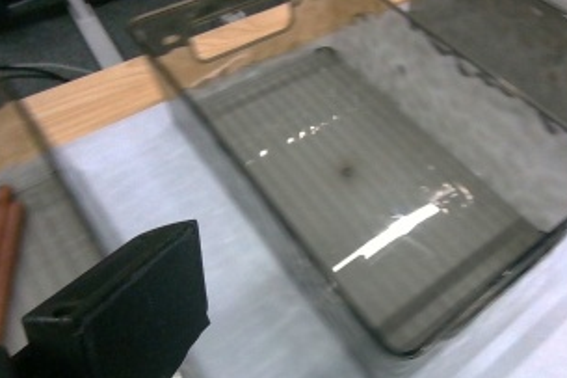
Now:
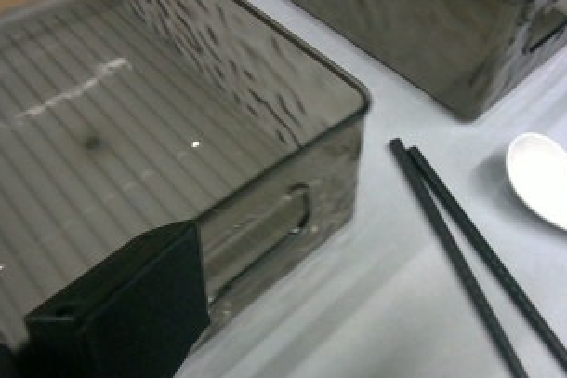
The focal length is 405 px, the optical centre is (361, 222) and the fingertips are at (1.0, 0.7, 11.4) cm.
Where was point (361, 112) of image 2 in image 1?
out of view
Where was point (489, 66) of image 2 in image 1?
out of view
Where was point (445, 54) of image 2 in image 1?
out of view
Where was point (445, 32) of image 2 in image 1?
out of view
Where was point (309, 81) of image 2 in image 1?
[554, 150]
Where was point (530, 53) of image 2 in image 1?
out of view
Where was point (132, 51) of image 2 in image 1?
[359, 98]
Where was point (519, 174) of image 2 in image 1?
out of view
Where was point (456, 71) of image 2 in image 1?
out of view
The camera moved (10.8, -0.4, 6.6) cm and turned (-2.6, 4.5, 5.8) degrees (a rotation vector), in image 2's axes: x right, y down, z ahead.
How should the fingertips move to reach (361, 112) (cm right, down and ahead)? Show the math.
Same point in image 1: out of view, so can't triangulate
Depth: about 13.9 cm
Right of the camera = (x - centre x) * depth / focal length = (361 - 361) * 13.9 / 405 = 0.0 cm
Down from the camera = (y - centre y) * depth / focal length = (112 - 222) * 13.9 / 405 = -3.8 cm
Offset = (right, down, depth) - fingertips = (0.0, -3.8, 13.9) - (1.0, 0.7, 11.4) = (-1.0, -4.5, 2.5) cm
Would closing now pinch that exact spot? no
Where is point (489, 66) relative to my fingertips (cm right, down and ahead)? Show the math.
Same point in image 1: out of view, so can't triangulate
Depth: about 20.8 cm
Right of the camera: about 6.7 cm
Down from the camera: about -8.1 cm
Offset = (right, down, depth) - fingertips = (6.7, -8.1, 20.8) - (1.0, 0.7, 11.4) = (5.7, -8.8, 9.4) cm
Would closing now pinch that exact spot? no
